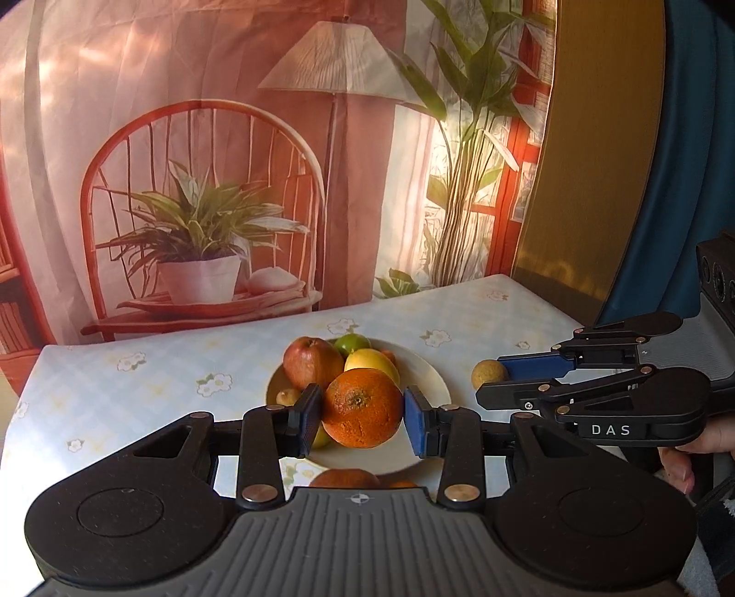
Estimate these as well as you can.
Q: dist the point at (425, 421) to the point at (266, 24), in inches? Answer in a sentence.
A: Measured point to point, the point at (425, 421) and the point at (266, 24) are 18.9 inches apart.
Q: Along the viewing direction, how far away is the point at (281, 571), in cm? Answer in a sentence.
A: The point at (281, 571) appears at a camera distance of 4.0 centimetres.
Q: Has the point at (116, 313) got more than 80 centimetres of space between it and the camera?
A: No.
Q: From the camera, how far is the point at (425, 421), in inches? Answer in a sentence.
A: The point at (425, 421) sits 4.0 inches from the camera.
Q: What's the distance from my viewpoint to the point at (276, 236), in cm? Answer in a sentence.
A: Seen from the camera, the point at (276, 236) lies at a depth of 50.0 centimetres.
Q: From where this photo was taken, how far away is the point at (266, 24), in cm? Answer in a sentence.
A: In this image, the depth of the point at (266, 24) is roughly 31.5 centimetres.
